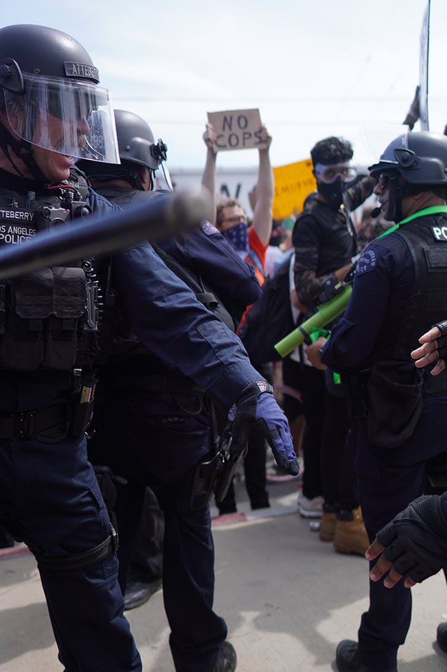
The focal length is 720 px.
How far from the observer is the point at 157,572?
141 inches

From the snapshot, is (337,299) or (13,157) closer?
(13,157)

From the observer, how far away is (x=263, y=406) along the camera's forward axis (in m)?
1.95

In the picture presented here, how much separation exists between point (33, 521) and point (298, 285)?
2.49 meters

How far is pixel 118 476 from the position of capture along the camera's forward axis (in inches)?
110

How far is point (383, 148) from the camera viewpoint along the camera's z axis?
2912mm

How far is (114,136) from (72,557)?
130 centimetres

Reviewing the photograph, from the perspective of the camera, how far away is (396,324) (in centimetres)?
268

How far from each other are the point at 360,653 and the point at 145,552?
4.11 feet

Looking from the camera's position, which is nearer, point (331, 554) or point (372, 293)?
point (372, 293)

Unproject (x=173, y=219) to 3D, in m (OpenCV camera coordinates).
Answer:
(-0.06, -0.13, 0.82)

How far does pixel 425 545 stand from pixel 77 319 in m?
1.12

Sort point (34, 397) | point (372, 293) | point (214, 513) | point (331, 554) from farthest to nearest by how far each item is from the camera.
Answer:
point (214, 513)
point (331, 554)
point (372, 293)
point (34, 397)

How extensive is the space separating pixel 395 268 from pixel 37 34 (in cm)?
143

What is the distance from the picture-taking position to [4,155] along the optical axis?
2.08 metres

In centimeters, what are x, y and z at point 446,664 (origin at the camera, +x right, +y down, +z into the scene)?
(89, 131, 286)

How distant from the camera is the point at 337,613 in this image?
3.33 meters

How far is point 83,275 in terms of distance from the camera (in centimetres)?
202

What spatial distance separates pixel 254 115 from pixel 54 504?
320 cm

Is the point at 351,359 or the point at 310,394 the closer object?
the point at 351,359

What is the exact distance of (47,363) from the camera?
6.44ft

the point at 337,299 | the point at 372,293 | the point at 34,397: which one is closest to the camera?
the point at 34,397

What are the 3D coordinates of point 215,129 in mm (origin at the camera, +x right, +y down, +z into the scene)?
(-49, -1318, 4578)
